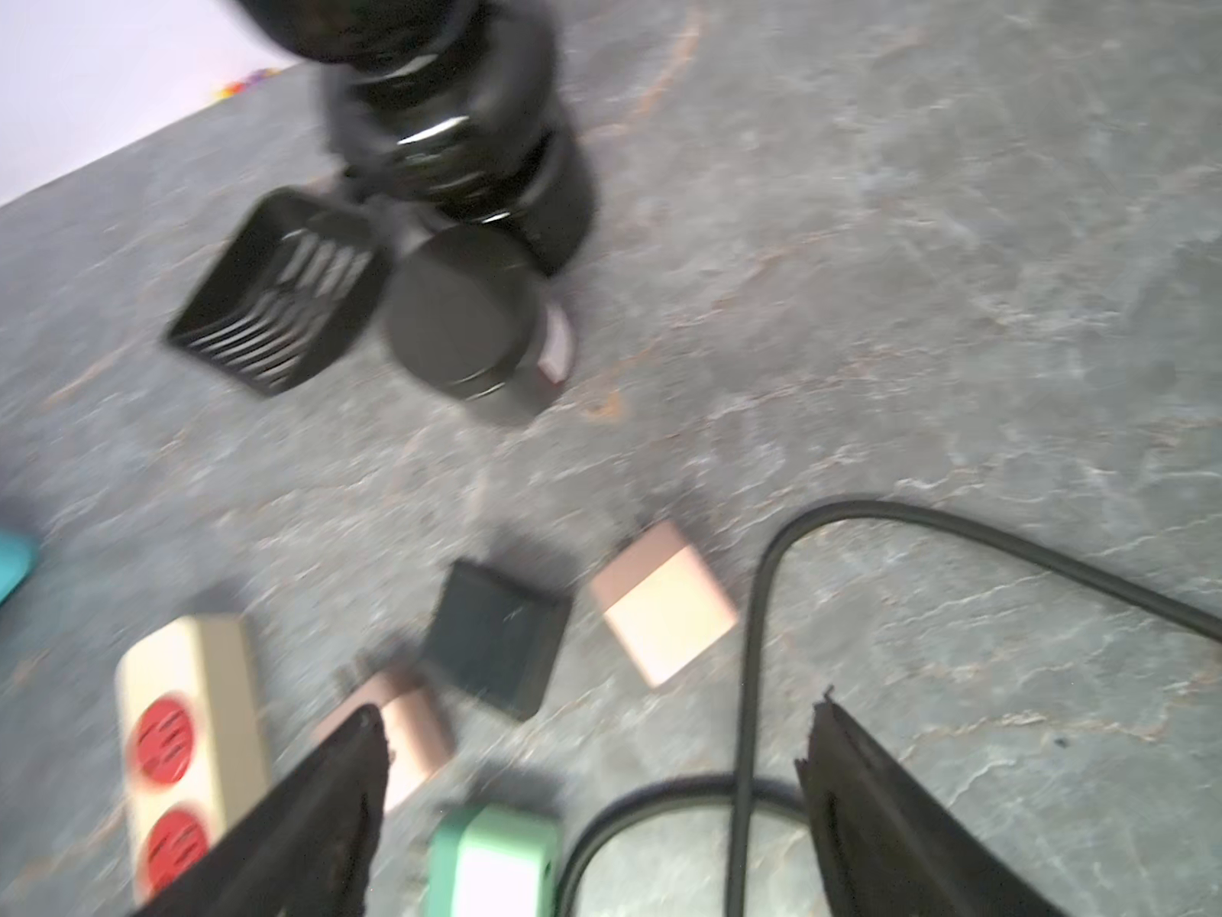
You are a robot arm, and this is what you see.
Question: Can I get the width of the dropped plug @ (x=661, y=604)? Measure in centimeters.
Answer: ~4.4 centimeters

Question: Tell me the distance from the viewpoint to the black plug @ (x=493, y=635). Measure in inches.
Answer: ~8.4 inches

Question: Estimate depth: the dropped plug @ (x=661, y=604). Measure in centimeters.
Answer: ~20.1 centimeters

